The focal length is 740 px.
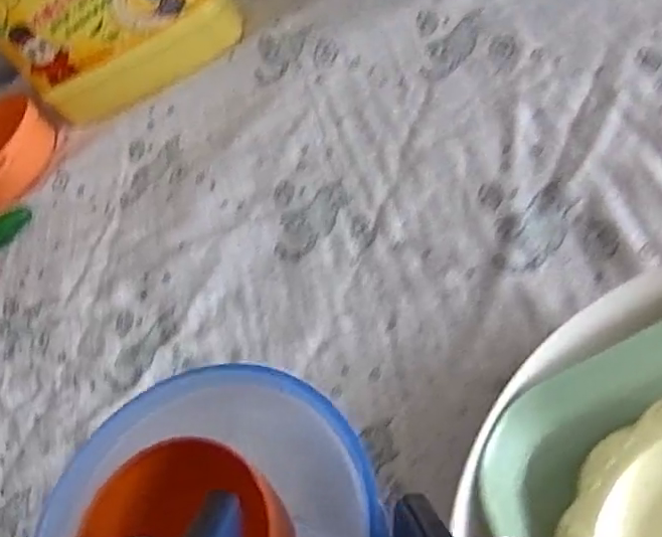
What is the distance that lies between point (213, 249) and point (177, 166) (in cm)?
8.4

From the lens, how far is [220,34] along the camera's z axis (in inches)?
18.63

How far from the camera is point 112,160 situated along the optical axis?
462mm

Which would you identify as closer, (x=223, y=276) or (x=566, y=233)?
(x=566, y=233)

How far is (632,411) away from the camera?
0.230 m

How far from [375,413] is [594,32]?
220mm

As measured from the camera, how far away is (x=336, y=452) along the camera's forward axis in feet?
0.506

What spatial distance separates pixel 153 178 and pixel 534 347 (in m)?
0.261

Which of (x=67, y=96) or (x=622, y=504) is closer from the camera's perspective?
(x=622, y=504)

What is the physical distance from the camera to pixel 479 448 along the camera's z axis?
233mm

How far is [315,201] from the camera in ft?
1.197

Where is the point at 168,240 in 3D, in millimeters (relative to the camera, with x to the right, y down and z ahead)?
(-86, -15, 393)

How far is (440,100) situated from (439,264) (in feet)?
0.334

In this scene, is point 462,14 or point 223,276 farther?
point 462,14

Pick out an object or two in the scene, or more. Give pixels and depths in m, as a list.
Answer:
- cat-print white cloth [486, 151]: 0.336 m

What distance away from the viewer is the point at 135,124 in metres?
0.467

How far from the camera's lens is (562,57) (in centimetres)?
34.8

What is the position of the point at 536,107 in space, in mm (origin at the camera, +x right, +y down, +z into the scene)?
(96, -76, 337)
